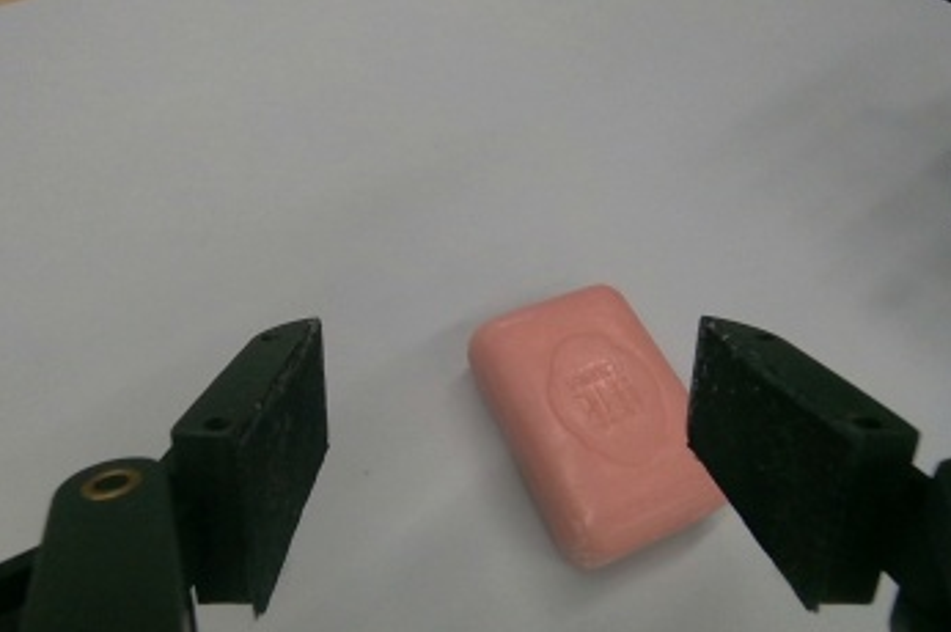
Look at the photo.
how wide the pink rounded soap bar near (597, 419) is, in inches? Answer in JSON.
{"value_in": 2.1}

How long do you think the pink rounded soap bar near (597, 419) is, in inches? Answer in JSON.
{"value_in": 3.0}

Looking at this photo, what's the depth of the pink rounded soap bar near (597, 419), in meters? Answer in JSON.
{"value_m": 0.167}

